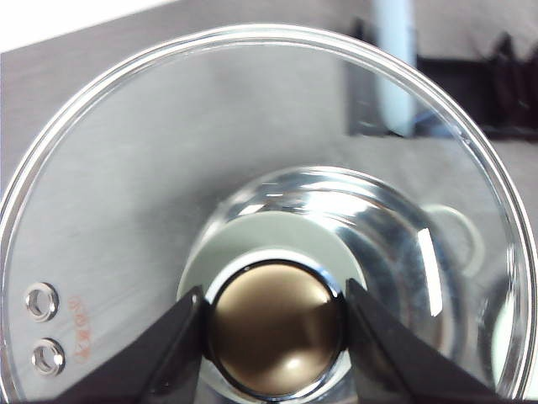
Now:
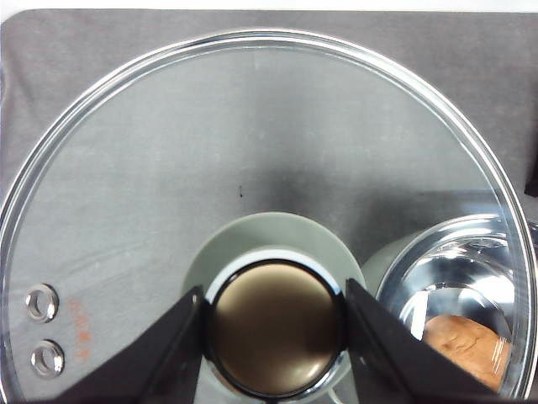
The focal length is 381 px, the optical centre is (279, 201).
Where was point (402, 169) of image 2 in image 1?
[230, 153]
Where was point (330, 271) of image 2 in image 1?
moved
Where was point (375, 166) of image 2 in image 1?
[203, 159]
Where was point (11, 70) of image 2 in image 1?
out of view
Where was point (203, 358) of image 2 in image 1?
on the gripper
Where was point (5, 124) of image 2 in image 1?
out of view
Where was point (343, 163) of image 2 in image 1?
[171, 167]
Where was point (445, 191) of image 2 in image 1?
[276, 160]
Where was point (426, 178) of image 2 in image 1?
[255, 154]
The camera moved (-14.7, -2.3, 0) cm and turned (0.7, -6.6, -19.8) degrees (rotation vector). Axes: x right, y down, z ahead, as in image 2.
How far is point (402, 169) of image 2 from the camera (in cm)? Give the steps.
In image 1: (230, 153)
Lens distortion: small
Corrected for the turn = (230, 153) rotated by (-0.7, 6.6, 19.8) degrees = (292, 152)
Shift in x = 292 - 402 = -110 px
Pixels from centre = 292 - 279 = 13 px
Depth = (focal length * move right - pixels from centre * move ahead) / shift = (381 * (-14.7) - 13 * 0) / (-110) = (-5600.7 - 0) / (-110) = -5600.7 / (-110) = 50.9 cm
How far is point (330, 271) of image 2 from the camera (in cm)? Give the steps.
In image 1: it moved, so can't triangulate
Depth by eye: about 11.8 cm
